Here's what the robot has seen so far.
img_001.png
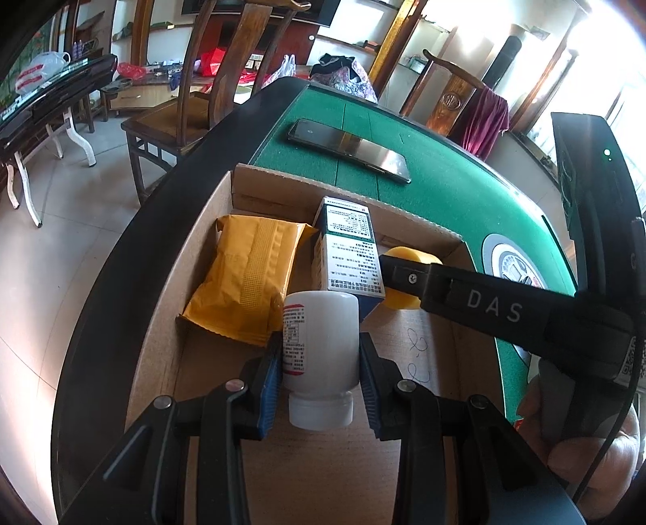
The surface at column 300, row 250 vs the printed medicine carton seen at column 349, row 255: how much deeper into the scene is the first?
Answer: 2.6cm
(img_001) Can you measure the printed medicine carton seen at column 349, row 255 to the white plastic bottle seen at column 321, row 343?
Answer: 5.8cm
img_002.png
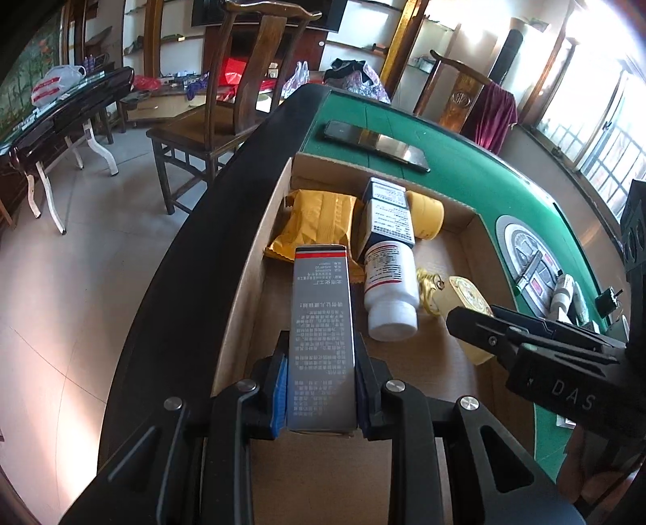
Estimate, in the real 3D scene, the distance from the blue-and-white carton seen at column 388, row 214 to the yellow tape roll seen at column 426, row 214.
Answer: 4.3cm
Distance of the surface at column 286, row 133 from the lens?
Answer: 28.2cm
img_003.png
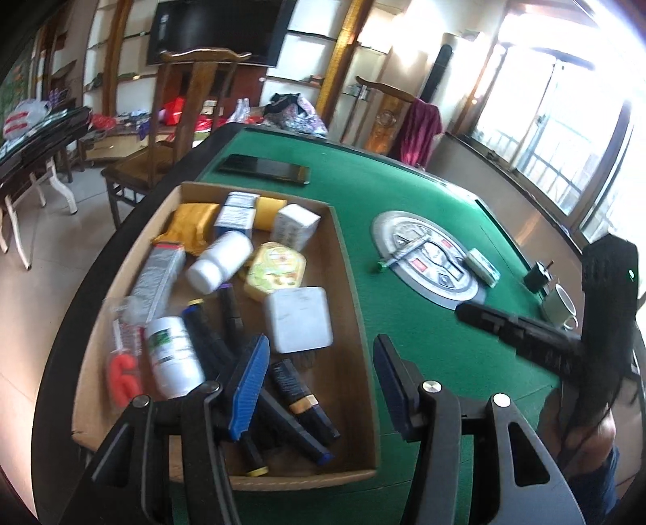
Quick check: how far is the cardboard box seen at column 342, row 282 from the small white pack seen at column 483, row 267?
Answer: 29.3cm
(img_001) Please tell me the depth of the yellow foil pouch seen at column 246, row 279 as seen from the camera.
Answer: 12.1cm
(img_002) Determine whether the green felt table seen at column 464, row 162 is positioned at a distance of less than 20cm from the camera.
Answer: No
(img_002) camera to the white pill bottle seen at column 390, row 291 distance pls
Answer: 13.6cm
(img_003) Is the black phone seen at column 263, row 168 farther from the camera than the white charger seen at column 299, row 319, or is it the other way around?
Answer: The black phone
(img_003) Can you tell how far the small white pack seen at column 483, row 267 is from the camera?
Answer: 36.6cm
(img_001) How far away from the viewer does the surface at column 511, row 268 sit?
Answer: 27.4cm
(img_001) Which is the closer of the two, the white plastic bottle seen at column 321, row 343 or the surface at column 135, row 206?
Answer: The white plastic bottle seen at column 321, row 343
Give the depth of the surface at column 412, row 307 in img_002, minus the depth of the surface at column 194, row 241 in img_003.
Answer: -8.3cm
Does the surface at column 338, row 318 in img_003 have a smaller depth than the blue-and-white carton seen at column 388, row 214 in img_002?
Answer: No
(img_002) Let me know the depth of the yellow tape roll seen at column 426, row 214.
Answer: 19.2cm
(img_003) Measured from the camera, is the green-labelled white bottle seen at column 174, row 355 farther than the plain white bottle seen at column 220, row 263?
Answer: No
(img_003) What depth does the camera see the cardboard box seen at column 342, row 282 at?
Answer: 23.6cm
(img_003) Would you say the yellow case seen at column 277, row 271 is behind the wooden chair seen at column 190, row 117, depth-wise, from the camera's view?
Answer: No
